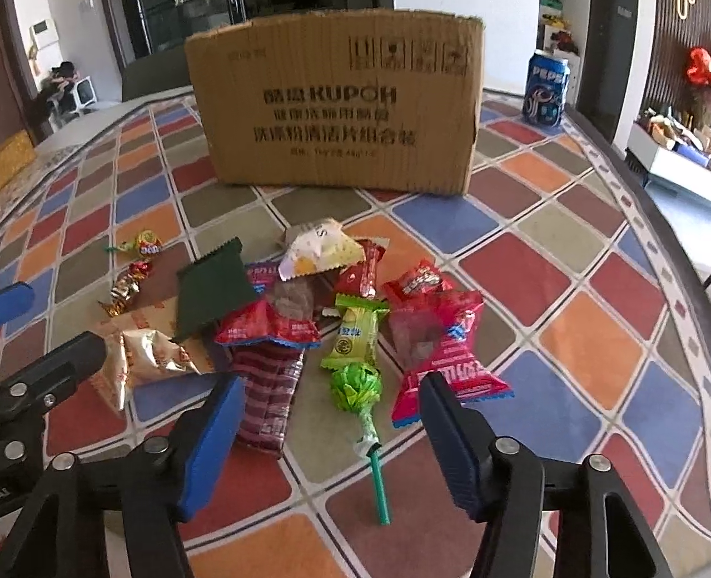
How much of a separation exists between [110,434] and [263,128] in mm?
250

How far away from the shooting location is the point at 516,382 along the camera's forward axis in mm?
170

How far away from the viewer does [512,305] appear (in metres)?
0.205

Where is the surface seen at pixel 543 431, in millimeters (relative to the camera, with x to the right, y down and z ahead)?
(99, 74, 148)

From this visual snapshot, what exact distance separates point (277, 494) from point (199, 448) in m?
0.083

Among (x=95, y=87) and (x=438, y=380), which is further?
(x=95, y=87)

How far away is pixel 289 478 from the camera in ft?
0.460

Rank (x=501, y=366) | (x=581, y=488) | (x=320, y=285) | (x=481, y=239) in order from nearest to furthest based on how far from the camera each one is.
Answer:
(x=581, y=488)
(x=501, y=366)
(x=320, y=285)
(x=481, y=239)

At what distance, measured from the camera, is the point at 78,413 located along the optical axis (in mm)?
155

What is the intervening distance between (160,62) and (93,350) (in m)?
1.072

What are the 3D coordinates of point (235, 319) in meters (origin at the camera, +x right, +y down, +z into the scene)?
(-0.063, 0.016, 0.173)

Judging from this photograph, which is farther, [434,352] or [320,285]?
[320,285]

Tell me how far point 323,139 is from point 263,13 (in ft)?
12.284

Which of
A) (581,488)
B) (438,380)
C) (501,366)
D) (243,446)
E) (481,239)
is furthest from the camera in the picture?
(481,239)

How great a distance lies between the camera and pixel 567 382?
0.545 feet

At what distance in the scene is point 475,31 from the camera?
16.8 cm

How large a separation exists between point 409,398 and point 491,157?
296 millimetres

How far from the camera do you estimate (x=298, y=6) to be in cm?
257.8

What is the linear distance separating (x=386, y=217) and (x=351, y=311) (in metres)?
0.110

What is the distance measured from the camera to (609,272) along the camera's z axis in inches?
8.67

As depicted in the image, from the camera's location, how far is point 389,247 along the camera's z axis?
24.4 centimetres

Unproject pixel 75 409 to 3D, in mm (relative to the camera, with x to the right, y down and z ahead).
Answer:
(-179, 79, 156)
